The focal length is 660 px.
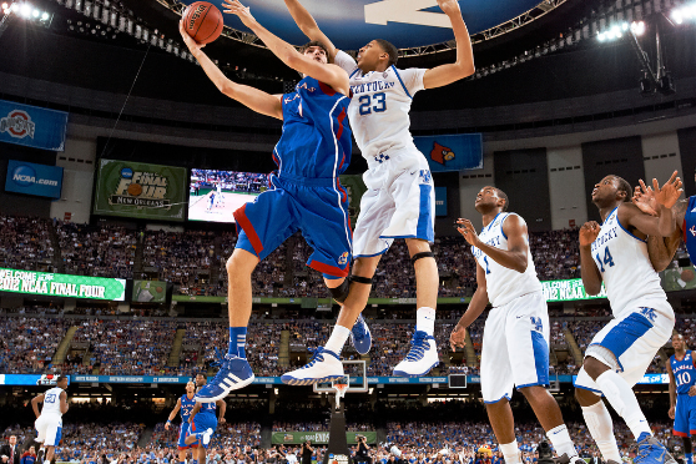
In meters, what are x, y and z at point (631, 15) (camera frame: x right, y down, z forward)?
(10.96, -8.36, 24.64)

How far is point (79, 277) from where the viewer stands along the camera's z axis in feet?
104

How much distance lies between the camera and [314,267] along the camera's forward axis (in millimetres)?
4945

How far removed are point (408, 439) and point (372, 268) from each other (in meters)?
25.9

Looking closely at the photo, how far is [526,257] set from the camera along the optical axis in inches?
220

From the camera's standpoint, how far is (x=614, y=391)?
5131 mm

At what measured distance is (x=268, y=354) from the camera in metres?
31.1

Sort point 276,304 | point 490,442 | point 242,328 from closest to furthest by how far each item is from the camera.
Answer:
point 242,328 → point 490,442 → point 276,304

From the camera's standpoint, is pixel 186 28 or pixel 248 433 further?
pixel 248 433

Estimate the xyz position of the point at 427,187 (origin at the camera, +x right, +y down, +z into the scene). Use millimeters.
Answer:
(626, -350, 5133)

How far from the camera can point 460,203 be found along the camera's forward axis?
36.7 m

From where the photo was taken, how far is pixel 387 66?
5270 mm

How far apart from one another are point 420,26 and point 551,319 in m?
20.5

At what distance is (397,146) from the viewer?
5.14 m

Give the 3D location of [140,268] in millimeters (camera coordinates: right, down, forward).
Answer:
(-10709, 1880, 34558)

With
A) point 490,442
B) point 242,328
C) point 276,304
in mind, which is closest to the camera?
point 242,328

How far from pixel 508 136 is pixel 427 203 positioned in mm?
32518

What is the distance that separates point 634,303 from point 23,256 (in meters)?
32.0

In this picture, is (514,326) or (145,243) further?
(145,243)

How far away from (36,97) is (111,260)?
881cm

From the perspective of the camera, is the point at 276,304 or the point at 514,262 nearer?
the point at 514,262

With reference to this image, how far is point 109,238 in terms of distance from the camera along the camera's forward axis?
3496cm

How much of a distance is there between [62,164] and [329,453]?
23744 millimetres
